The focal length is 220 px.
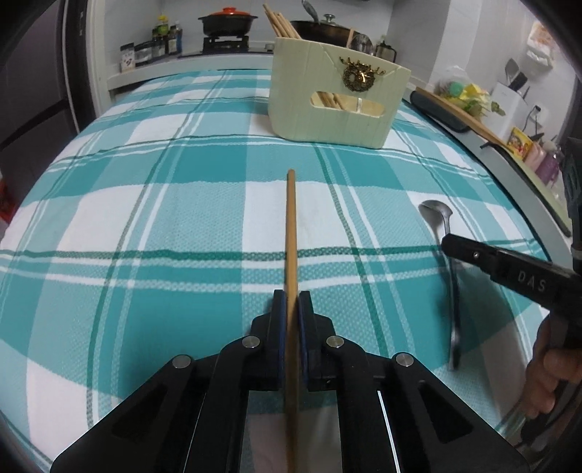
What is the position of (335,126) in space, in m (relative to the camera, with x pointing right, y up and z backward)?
(0.055, 0.137, -0.239)

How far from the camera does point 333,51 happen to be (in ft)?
0.536

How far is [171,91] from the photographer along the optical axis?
381 millimetres

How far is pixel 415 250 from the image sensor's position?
0.166 metres

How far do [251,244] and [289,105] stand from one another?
169mm

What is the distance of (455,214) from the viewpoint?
21.2cm

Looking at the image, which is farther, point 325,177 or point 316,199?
point 325,177

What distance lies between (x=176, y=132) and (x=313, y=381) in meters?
0.300

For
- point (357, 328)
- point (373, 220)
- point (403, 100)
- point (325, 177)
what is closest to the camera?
point (357, 328)

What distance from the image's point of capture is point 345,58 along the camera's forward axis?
170 millimetres

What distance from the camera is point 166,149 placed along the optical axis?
0.214 m

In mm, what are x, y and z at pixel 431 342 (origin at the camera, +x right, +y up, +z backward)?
(95, -67, -116)

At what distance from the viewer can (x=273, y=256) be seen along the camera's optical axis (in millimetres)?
145

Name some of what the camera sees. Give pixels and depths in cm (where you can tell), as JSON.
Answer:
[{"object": "wooden chopstick", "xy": [291, 225], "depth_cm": 16.2}, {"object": "red-lidded pot", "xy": [228, 22]}, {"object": "teal plaid cloth", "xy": [145, 218], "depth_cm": 15.1}, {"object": "spoon", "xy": [441, 207], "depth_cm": 20.3}, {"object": "cream utensil holder", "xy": [338, 108], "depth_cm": 22.7}]

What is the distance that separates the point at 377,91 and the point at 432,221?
159 millimetres

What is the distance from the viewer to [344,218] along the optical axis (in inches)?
6.97

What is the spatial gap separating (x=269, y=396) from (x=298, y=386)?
0.62 inches

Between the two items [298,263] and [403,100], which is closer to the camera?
[298,263]
